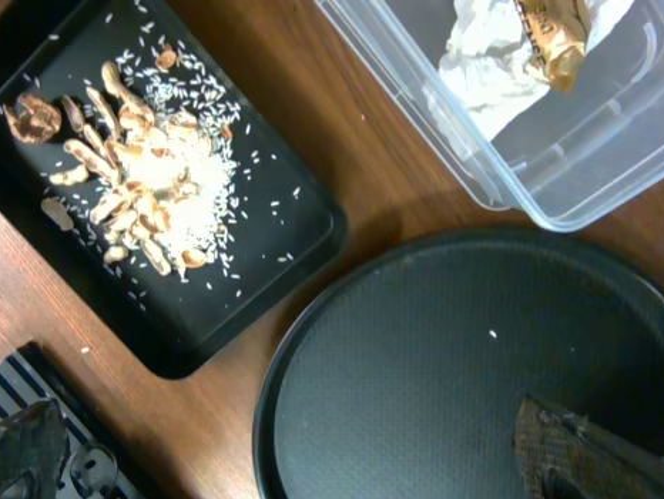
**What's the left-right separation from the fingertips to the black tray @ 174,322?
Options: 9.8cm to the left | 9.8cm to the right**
9.8cm to the left

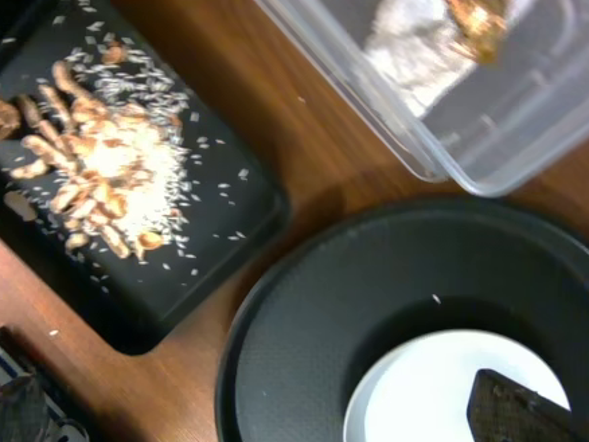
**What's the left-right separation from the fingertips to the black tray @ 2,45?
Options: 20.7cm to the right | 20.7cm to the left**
20.7cm to the left

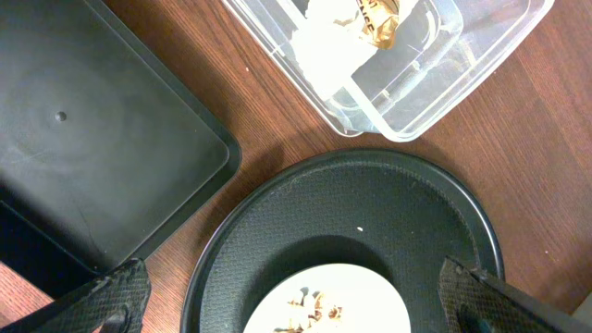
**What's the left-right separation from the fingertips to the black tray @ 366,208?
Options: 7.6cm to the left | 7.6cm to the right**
7.6cm to the right

